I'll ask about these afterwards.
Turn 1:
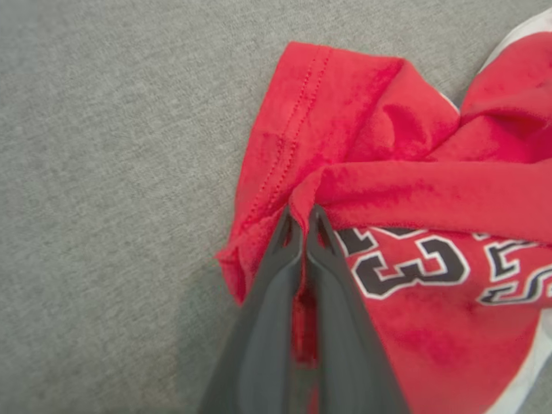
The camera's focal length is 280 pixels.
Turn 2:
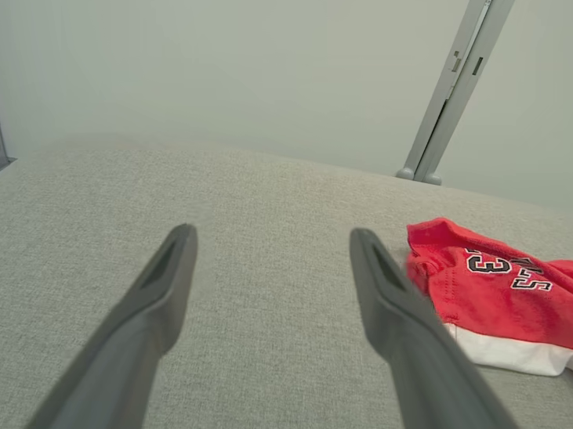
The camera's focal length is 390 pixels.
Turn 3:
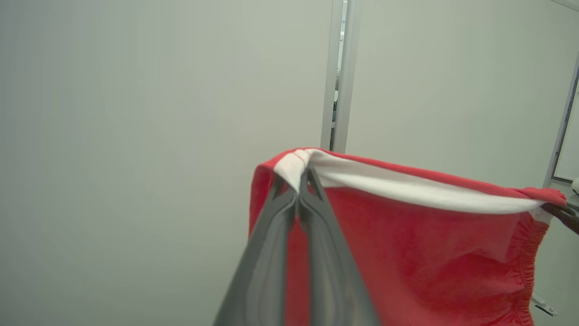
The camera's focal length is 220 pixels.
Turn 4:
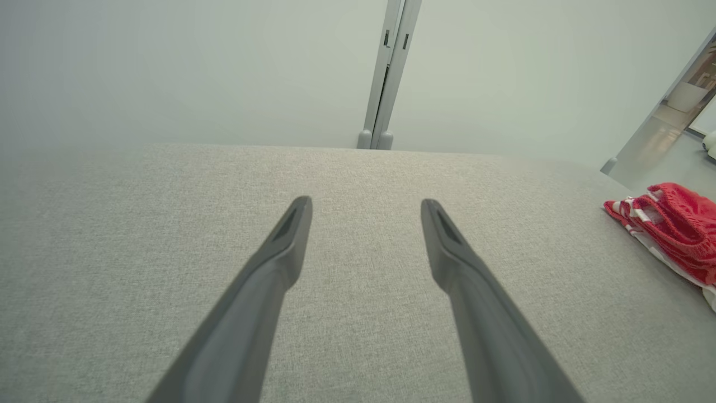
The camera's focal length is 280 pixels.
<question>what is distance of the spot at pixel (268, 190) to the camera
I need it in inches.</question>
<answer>approximately 12.5 in</answer>
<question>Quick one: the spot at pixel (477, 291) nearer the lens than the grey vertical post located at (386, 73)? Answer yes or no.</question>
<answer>yes</answer>
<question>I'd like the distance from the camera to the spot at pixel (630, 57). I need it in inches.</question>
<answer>approximately 31.4 in</answer>
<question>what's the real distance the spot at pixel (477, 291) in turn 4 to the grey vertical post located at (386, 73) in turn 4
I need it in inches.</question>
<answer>approximately 29.1 in</answer>
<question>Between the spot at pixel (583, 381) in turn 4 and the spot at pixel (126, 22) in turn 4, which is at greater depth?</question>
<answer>the spot at pixel (126, 22) in turn 4</answer>
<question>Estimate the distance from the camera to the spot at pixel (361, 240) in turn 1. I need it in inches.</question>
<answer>approximately 3.5 in</answer>
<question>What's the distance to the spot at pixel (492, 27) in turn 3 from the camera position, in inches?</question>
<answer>approximately 18.9 in</answer>
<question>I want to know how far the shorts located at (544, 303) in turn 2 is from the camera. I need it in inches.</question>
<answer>approximately 11.5 in</answer>
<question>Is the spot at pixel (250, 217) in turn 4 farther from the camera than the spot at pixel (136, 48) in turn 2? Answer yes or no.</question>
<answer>no</answer>
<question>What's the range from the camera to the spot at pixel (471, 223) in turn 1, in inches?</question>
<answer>approximately 3.2 in</answer>
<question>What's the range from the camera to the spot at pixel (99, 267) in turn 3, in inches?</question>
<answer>approximately 18.8 in</answer>
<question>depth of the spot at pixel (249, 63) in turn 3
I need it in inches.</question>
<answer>approximately 16.9 in</answer>
